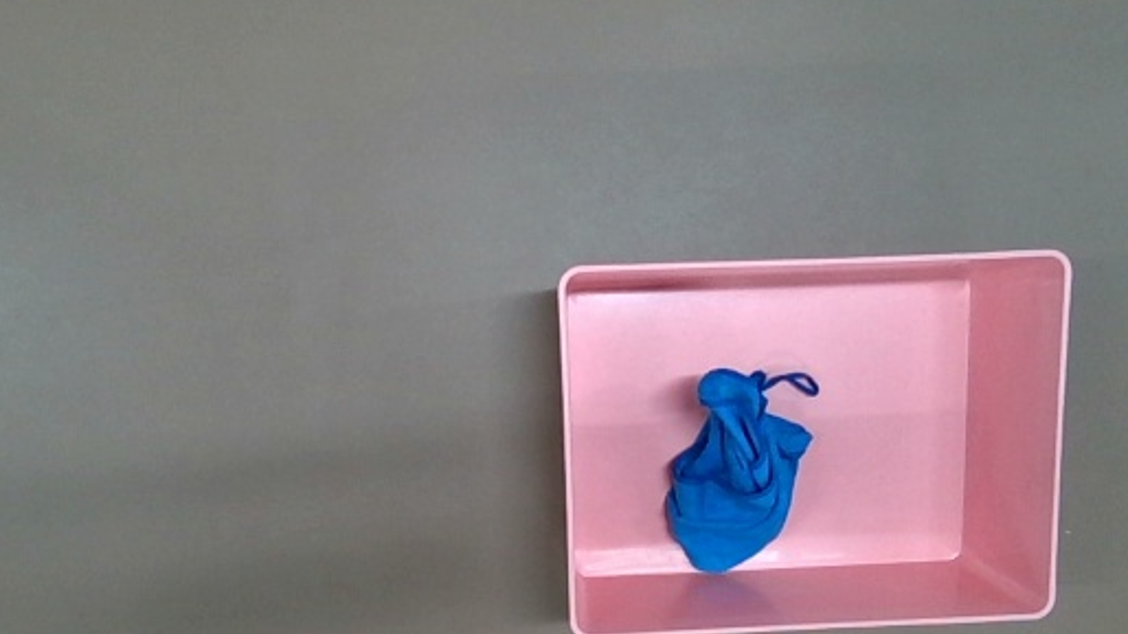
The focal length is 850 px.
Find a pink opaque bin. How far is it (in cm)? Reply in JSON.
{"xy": [922, 523], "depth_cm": 64.2}
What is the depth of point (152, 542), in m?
0.631
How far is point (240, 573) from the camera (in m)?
0.635
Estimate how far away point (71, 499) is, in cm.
62.5
